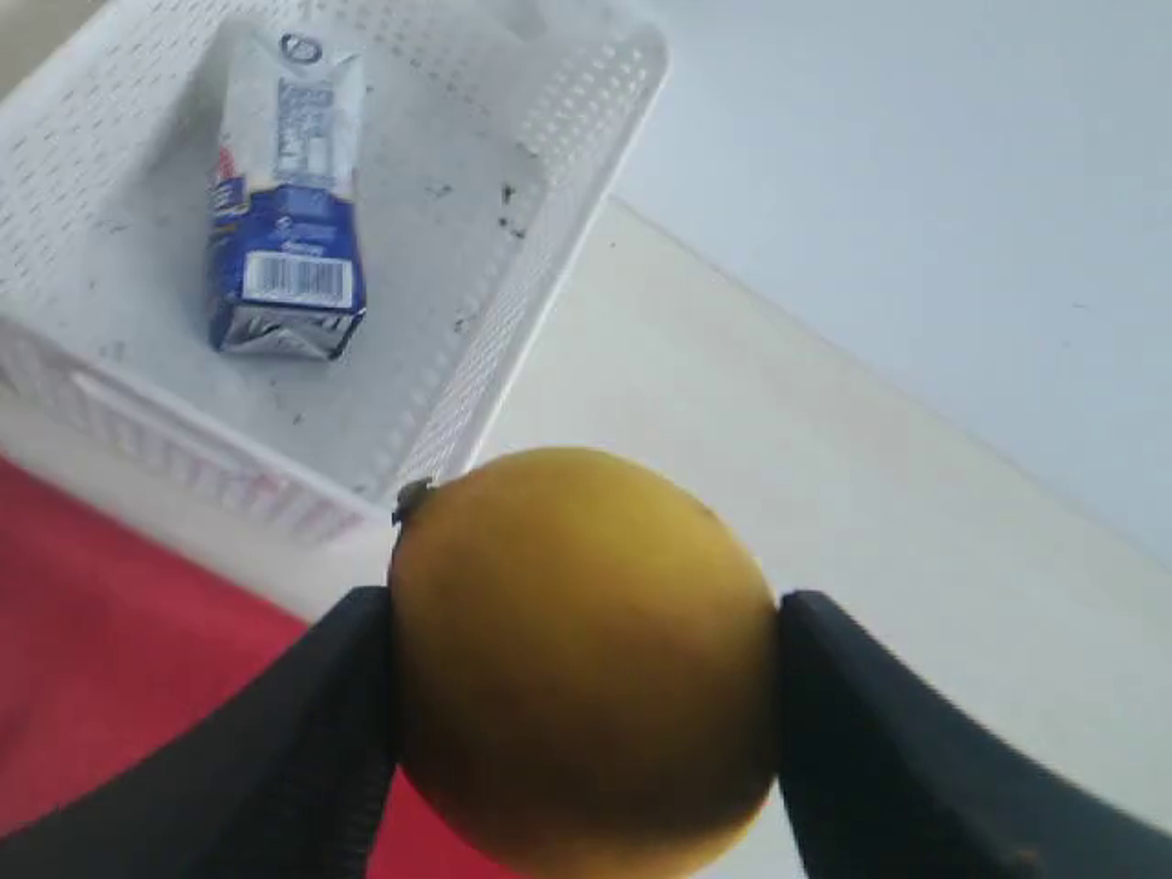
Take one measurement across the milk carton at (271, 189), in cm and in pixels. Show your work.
Real size ~ 4.4 cm
Opposite edges: (213, 189), (354, 189)
Size in the image = 354 - 213 = 141 px
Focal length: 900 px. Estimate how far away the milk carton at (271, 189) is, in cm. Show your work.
Distance = focal length * real size / size in the image = 900 * 4.4 / 141 = 28.1 cm
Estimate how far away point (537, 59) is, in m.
0.355
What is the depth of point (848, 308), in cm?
41.3
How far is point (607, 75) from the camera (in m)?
0.348
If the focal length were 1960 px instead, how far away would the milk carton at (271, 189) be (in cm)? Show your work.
Distance = focal length * real size / size in the image = 1960 * 4.4 / 141 = 61.2 cm
